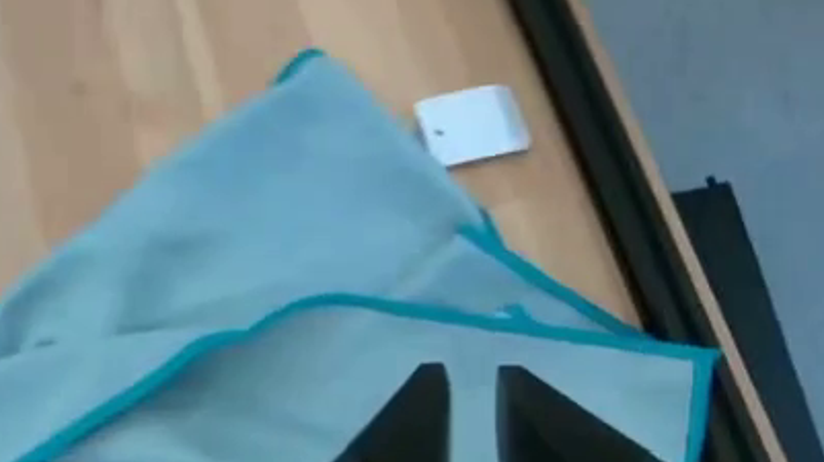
Report fingertip-to-small white tag range. I need it in mm.
235
Report fingertip-to-light blue microfiber towel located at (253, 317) range. I need it in mm.
198
